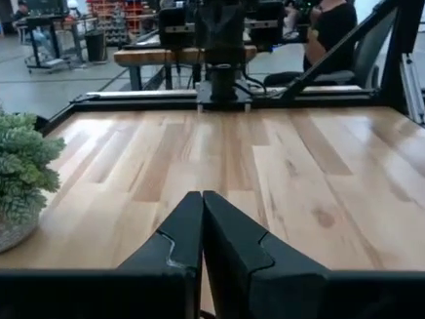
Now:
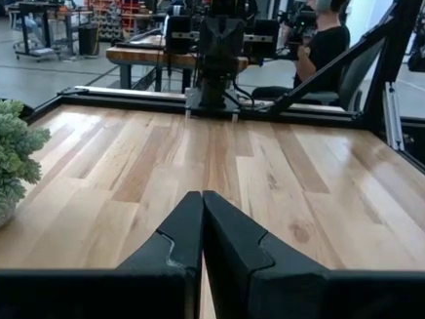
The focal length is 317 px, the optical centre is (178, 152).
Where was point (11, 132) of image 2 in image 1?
[26, 144]
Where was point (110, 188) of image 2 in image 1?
[129, 190]
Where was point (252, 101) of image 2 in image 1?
[264, 89]
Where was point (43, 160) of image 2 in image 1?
[61, 168]
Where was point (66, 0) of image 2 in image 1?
[71, 10]
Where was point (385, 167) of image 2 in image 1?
[409, 142]
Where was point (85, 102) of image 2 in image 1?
[97, 108]
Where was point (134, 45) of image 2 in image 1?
[140, 46]
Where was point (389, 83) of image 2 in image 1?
[406, 54]
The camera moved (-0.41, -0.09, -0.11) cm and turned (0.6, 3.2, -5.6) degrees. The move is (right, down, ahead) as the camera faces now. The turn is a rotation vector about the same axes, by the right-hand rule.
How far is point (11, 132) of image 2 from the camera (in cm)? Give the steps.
Match in image 1: (26, 144)
Lens distortion: small
Corrected for the turn = (26, 144) rotated by (-0.6, -3.2, 5.6) degrees = (5, 131)
Disparity in x = 5 - 11 = -6 px, too small to triangulate
Estimated depth: about 30.7 cm
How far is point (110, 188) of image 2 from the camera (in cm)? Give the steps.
Match in image 1: (129, 190)
Lens distortion: small
Corrected for the turn = (129, 190) rotated by (-0.6, -3.2, 5.6) degrees = (107, 188)
Disparity in x = 107 - 110 = -3 px, too small to triangulate
Estimated depth: about 43.7 cm
